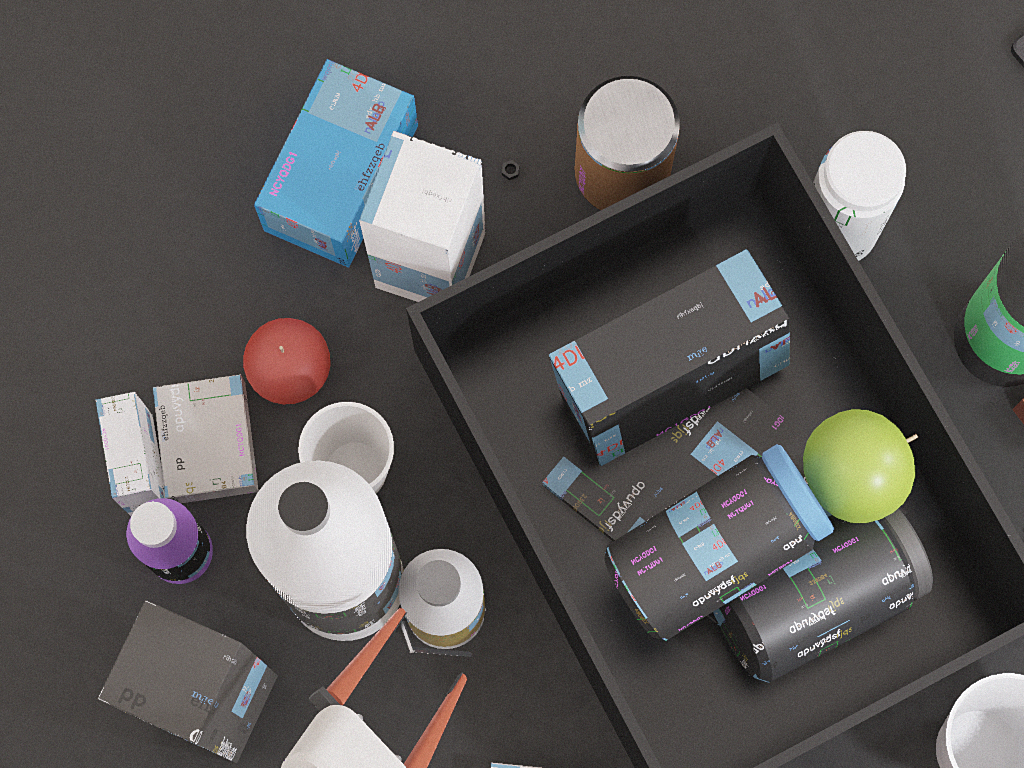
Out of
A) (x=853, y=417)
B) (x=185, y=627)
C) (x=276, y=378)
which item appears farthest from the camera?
(x=276, y=378)

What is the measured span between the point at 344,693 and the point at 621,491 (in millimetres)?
371

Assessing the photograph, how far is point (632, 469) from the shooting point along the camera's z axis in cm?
157.8

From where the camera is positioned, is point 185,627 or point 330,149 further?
point 330,149

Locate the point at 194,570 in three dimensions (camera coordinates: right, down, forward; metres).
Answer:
(-0.231, 0.136, 1.546)

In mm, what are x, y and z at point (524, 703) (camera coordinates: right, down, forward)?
(9, 234, 1551)

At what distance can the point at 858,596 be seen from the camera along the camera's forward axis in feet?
4.83

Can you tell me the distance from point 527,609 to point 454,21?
0.47 meters

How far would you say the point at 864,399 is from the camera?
5.249ft

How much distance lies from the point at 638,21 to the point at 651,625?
0.51 meters

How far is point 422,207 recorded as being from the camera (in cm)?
146.4

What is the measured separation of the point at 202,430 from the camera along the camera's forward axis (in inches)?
61.88

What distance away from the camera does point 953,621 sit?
1.56m

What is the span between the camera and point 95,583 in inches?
61.93

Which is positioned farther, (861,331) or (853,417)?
(861,331)

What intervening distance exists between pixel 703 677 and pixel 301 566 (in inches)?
14.76

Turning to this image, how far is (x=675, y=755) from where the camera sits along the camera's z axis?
1.54 metres
